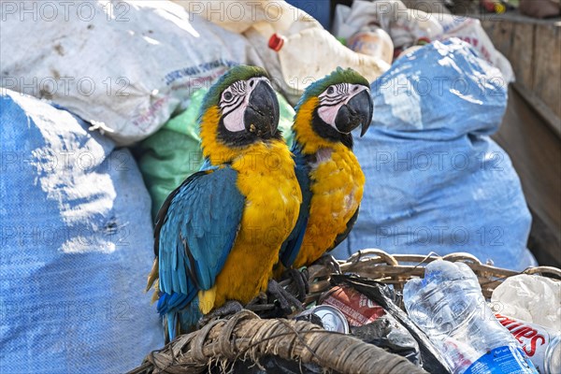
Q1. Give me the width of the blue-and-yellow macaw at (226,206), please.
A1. 0.18m

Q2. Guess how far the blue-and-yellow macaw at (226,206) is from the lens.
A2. 1.52m

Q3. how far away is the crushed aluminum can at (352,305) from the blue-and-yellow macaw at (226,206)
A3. 0.22m

